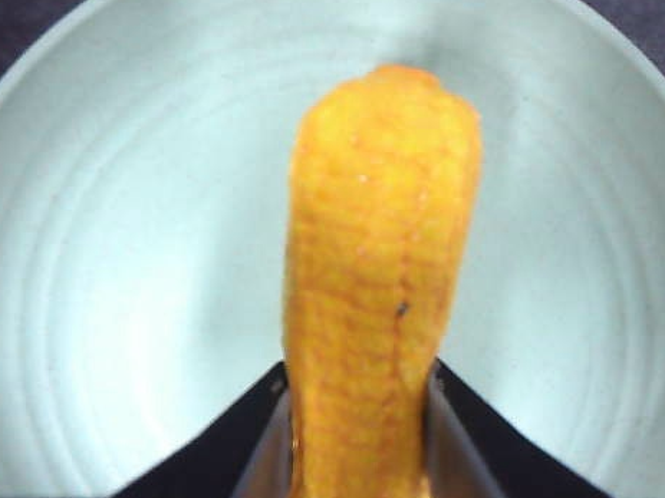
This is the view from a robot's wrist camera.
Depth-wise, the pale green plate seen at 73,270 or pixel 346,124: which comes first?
pixel 346,124

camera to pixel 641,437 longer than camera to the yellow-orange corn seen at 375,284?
yep

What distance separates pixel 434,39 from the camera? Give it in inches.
approx. 6.5in

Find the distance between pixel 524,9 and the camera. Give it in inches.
approx. 6.0in

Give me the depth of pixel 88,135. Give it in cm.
approx. 16.7cm

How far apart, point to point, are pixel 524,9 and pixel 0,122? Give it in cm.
approx. 12.6cm

